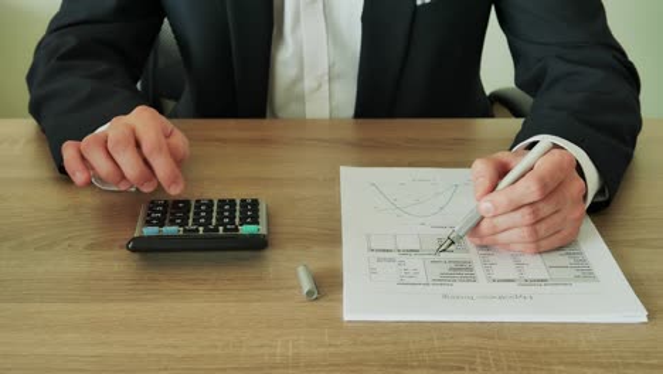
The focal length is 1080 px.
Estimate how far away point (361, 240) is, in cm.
79.9
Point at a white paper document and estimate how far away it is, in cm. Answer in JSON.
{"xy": [465, 269], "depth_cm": 76.6}
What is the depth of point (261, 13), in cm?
105.0
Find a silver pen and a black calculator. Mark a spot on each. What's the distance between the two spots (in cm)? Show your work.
Silver pen: pixel (500, 186), depth ≈ 79.3 cm
Black calculator: pixel (200, 225), depth ≈ 79.3 cm
Gap across the image ≈ 22.2 cm
Depth gap = 79.3 − 79.3 = 0.0 cm
Straight-line distance = √(gap across the image² + depth gap²) = √(22.2² + 0.0²) = 22.2 cm
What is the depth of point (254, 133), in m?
0.99
